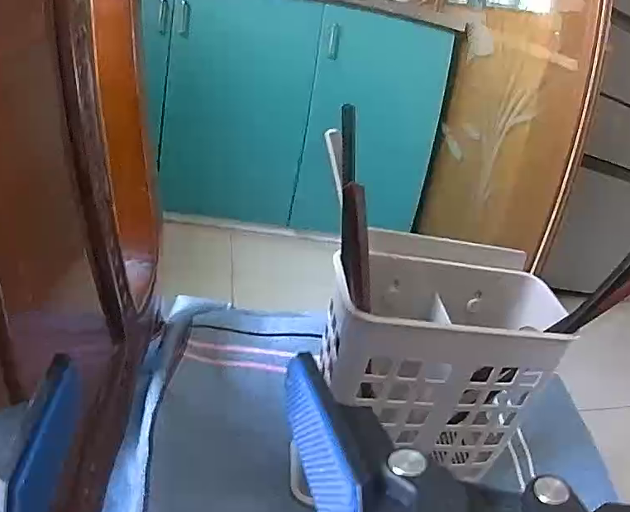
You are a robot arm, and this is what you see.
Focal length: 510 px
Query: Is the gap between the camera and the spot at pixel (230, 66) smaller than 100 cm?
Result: no
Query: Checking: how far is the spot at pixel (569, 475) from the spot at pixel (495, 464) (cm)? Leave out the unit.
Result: 7.3
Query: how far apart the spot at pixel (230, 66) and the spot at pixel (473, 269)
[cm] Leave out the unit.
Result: 119.1
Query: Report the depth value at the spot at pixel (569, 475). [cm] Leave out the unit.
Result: 36.8
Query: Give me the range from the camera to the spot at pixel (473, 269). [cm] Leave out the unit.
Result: 31.7
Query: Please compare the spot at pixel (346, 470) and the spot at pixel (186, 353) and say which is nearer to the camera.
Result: spot at pixel (346, 470)
